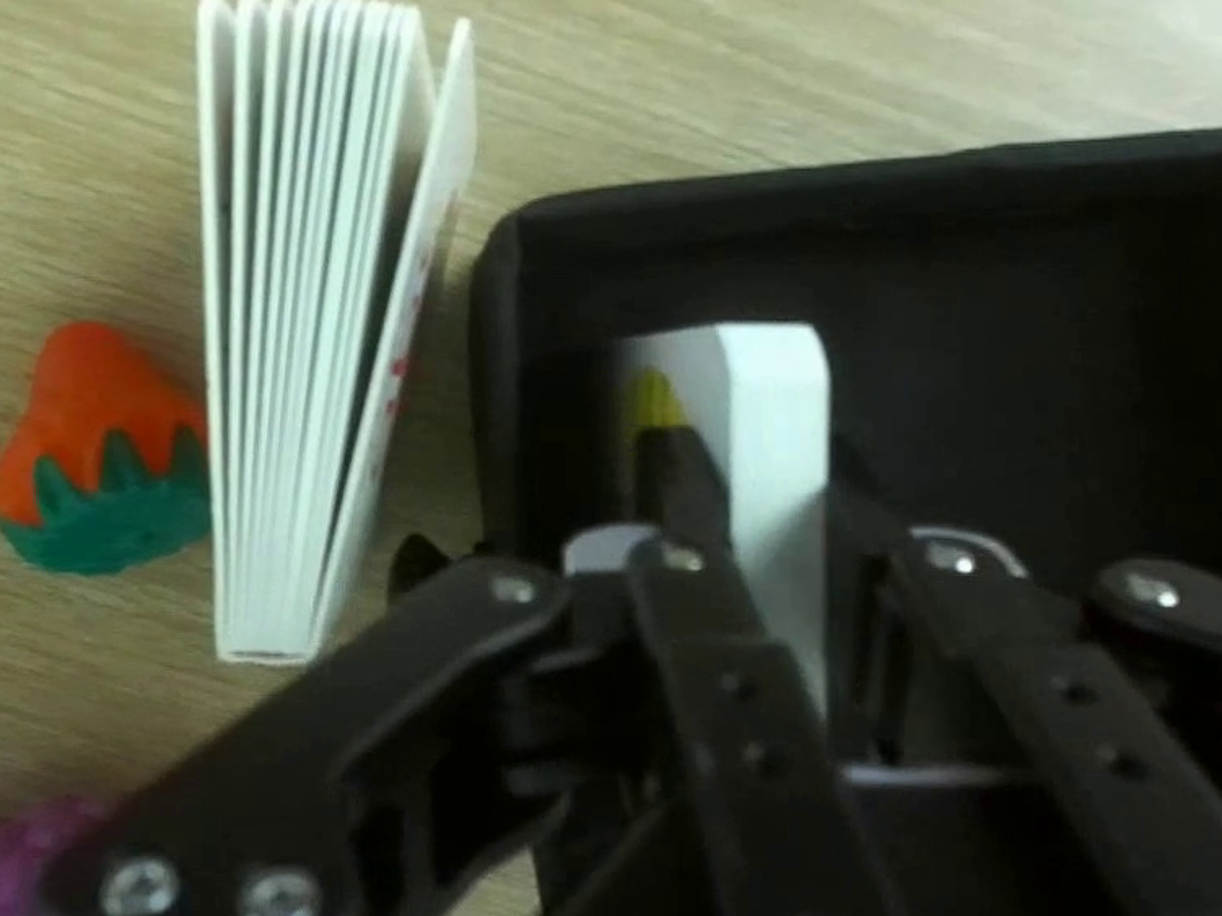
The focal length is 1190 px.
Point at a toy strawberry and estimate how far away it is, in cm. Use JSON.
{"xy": [101, 453], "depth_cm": 21.1}
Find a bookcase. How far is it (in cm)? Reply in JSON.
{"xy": [1190, 379], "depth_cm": 25.9}
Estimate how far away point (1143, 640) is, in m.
0.12
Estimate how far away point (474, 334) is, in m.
0.21
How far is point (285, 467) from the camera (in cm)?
15.7
